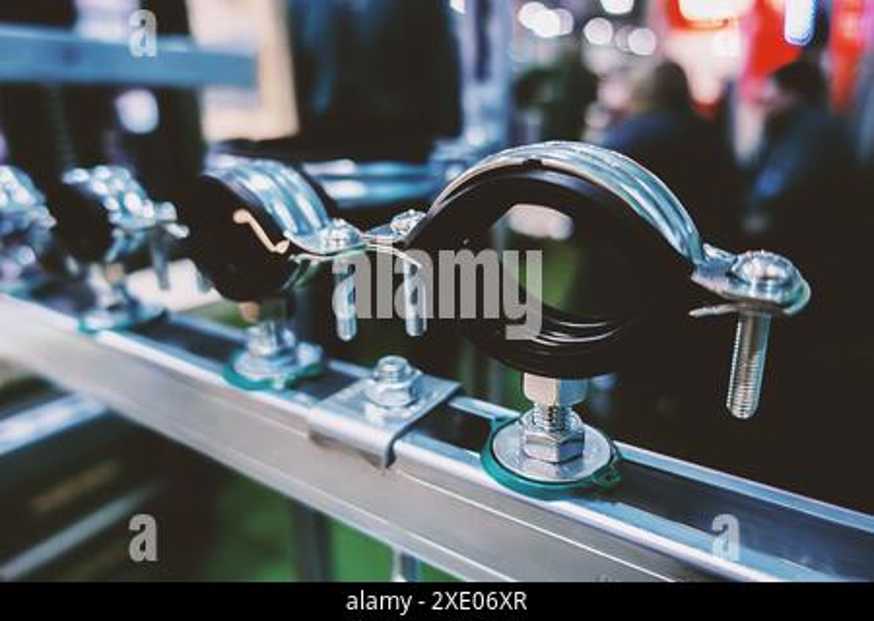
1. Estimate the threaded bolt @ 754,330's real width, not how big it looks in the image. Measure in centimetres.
Approx. 0.6 cm.
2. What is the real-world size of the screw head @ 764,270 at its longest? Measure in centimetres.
Approx. 1.2 cm.
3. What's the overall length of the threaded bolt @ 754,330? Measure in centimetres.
Approx. 3.2 cm.
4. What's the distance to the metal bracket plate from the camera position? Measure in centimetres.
Approx. 21.5 cm.
